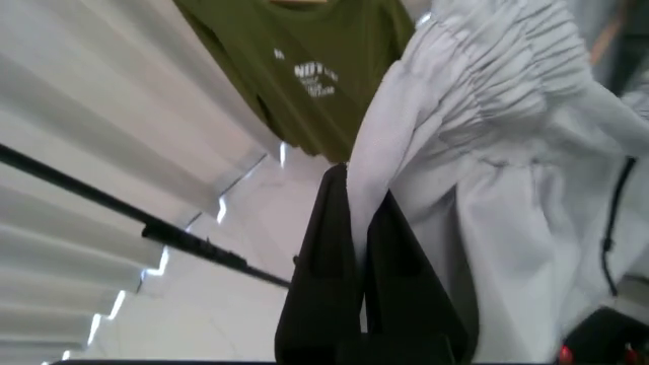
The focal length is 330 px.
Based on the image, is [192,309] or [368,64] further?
[192,309]

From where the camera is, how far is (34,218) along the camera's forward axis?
118.7 centimetres

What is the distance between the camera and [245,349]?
124.0 cm

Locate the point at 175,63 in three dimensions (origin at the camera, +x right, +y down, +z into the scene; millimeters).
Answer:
(-514, -427, 1147)

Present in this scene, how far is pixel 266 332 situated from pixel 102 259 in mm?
824

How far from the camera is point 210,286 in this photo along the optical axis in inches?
56.82

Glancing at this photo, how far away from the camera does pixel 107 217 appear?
139.8 centimetres

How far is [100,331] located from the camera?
5.268 feet

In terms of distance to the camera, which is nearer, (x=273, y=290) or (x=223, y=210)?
(x=273, y=290)

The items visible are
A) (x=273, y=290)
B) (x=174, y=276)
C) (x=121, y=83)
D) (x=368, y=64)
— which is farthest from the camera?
(x=174, y=276)

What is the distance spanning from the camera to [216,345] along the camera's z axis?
130.1cm

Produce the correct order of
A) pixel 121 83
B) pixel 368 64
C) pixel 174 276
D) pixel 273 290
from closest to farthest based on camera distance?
pixel 368 64 < pixel 121 83 < pixel 273 290 < pixel 174 276

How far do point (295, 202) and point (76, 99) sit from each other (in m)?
0.866

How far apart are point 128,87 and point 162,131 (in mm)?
215

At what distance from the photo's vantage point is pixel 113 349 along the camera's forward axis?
1517 mm

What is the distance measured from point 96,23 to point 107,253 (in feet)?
3.081

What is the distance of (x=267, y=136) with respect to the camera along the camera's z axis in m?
1.537

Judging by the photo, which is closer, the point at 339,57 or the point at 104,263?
the point at 339,57

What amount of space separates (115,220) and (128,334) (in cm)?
55.0

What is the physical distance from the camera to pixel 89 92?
1.067 metres

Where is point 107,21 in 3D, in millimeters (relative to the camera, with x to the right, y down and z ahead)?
(-643, -489, 972)

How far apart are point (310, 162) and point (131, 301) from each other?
1.121 m

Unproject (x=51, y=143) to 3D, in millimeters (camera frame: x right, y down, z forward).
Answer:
(-882, -135, 1056)
